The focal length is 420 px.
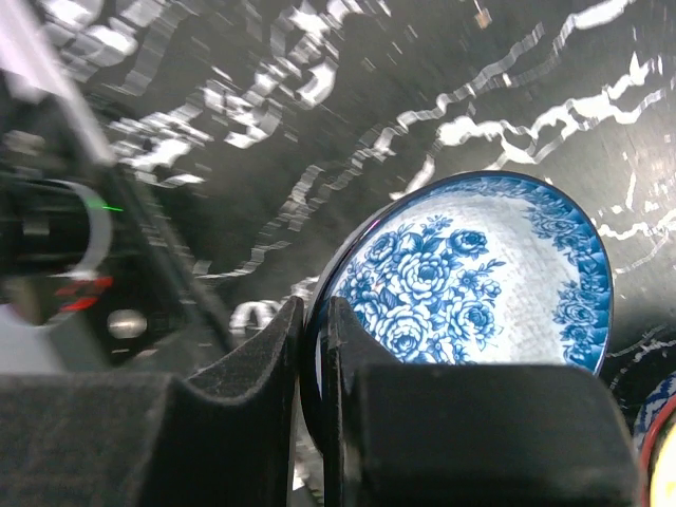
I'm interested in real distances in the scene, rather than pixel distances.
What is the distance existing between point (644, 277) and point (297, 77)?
0.752ft

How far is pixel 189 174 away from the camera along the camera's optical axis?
27.6 cm

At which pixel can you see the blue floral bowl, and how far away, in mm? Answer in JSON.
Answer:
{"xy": [475, 286], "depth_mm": 168}

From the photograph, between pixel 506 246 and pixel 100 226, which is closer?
pixel 506 246

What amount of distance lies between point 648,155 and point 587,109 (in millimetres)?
40

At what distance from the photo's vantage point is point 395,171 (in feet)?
0.810

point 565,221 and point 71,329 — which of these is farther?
point 71,329

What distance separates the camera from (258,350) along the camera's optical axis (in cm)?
9.2

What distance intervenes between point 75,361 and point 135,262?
0.095 m

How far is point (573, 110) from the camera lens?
0.225 meters

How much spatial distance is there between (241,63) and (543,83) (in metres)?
0.181

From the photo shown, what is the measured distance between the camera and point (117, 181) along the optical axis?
284 mm

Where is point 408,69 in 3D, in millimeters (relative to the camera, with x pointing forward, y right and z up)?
(242, 41, 110)

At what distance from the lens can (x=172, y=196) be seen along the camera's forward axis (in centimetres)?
28.0

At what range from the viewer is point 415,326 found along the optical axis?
165 mm

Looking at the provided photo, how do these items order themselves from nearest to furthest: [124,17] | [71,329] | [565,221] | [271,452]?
[271,452] < [565,221] < [124,17] < [71,329]

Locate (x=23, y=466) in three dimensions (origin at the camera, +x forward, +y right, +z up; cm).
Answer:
(2.9, -2.2, -1.5)

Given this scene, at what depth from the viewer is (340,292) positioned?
0.144 m
